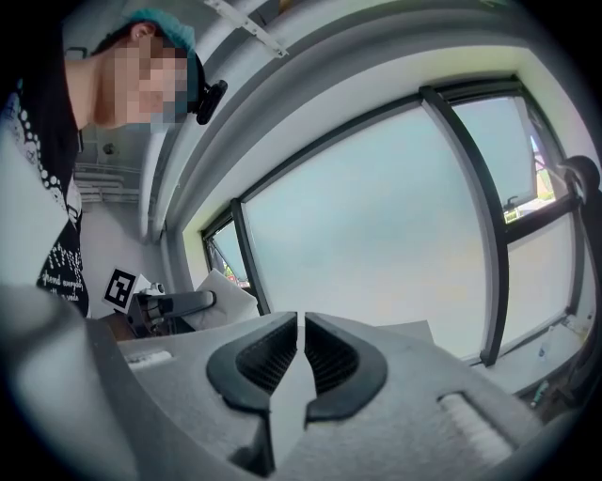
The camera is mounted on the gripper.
Q: Which is the more distant of the packet near column 224, row 290 and pixel column 412, row 260?
A: Probably pixel column 412, row 260.
Q: camera to pixel column 332, row 172 distance pls
A: That's 85.0 centimetres.
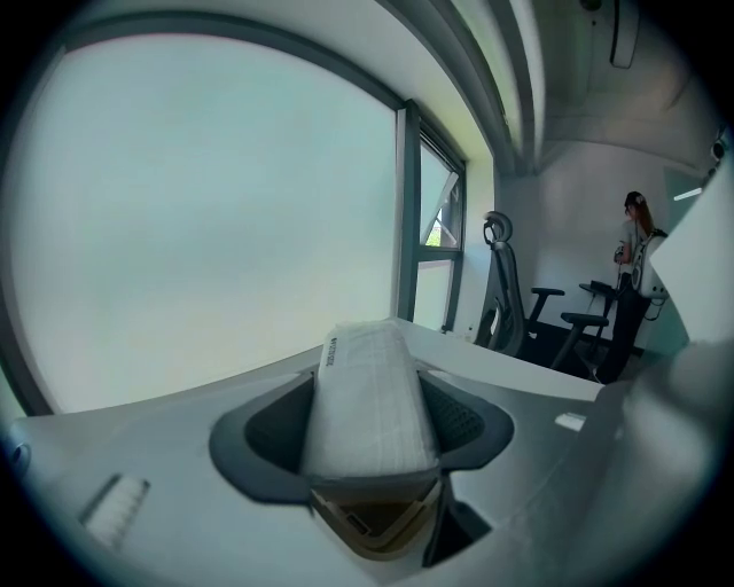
Q: Which is the more distant of pixel column 288, row 182 and pixel column 479, row 308?
A: Probably pixel column 479, row 308.
Q: camera to pixel column 486, row 242 distance pls
A: That's 83.8 centimetres.
